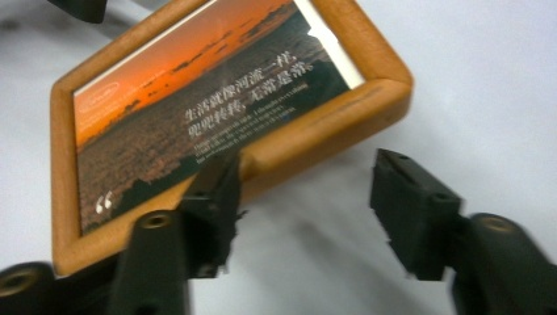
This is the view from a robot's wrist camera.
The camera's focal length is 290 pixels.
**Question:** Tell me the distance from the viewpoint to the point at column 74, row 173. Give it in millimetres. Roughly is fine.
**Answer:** 147 millimeters.

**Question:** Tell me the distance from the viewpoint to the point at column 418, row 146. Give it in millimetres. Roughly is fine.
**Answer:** 152 millimeters.

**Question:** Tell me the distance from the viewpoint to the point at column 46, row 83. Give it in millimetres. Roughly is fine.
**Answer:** 208 millimeters.

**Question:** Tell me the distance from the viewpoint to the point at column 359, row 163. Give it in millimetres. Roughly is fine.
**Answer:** 152 millimeters.

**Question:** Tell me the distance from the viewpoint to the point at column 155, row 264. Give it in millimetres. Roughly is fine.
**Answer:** 52 millimeters.

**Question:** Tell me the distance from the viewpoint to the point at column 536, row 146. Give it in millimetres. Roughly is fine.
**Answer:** 144 millimeters.

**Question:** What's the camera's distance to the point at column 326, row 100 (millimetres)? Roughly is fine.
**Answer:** 111 millimeters.

